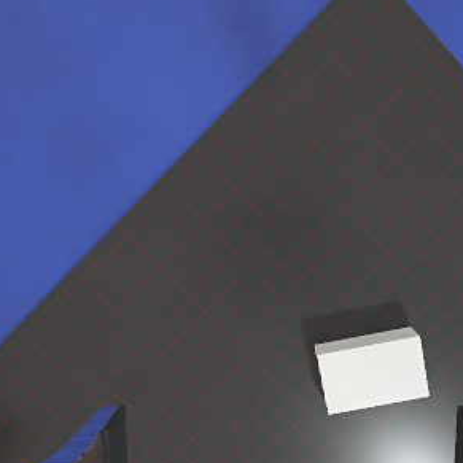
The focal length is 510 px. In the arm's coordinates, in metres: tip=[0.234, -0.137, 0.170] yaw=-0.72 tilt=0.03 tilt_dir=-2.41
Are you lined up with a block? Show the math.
Block: at (371, 369)
Spot straight below the gripper: (281, 329)
Error right in the picture ≈ 0.046 m
Error up in the picture ≈ -0.017 m
Picture right, in the arm's axes = (cos(yaw), sin(yaw)) = (cos(-0.72), sin(-0.72)) = (0.752, -0.659)
Picture up, in the arm's axes = (-sin(yaw), cos(yaw)) = (0.659, 0.752)
Move = error right × picture right + error up × picture up = 0.046 × (0.752, -0.659) + (-0.017) × (0.659, 0.752) = (0.023, -0.043) m
Goal = tip + move = (0.234, -0.137) + (0.023, -0.043) = (0.257, -0.180) m
Distance to move = √(0.023² + (-0.043)²) = 0.049 m
Lined up (within 0.02 m)? 0.049 ≥ 0.02, so no
